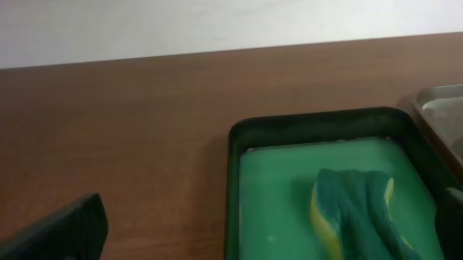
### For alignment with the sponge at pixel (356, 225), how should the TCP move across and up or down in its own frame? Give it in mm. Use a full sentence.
To center the sponge at pixel (356, 225) on the tool axis, the gripper moves 63 millimetres to the right and 128 millimetres down.

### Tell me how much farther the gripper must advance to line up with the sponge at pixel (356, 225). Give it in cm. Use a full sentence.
The forward offset of the sponge at pixel (356, 225) from the gripper's fingertips along the approach axis is 11.0 centimetres.

